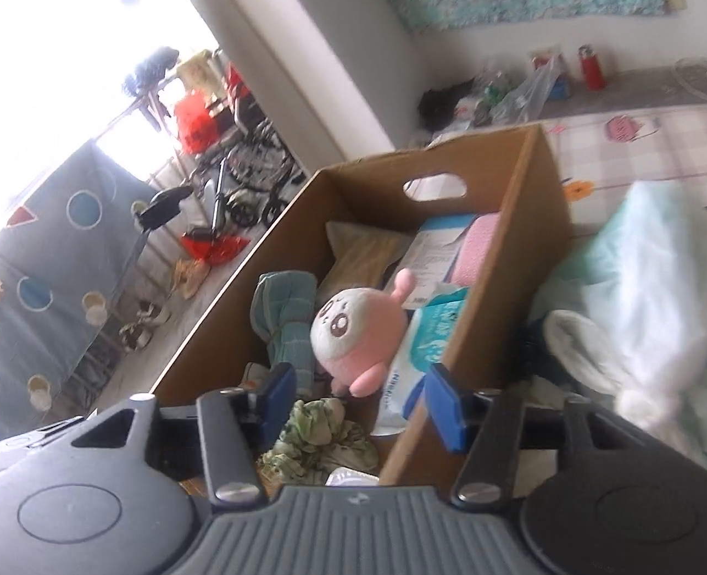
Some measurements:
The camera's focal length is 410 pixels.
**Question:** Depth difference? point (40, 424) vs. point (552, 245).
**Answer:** Point (40, 424) sits 4.8 ft further back.

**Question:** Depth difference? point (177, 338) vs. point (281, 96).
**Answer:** Point (177, 338) sits 1.1 ft further back.

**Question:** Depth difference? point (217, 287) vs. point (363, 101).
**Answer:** Point (217, 287) sits 1.6 ft further back.

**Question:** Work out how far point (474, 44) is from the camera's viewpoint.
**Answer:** About 5.3 ft from the camera.

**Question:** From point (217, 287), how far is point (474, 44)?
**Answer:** Close to 5.7 ft.

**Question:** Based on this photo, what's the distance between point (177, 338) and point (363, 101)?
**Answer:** They're about 4.6 ft apart.

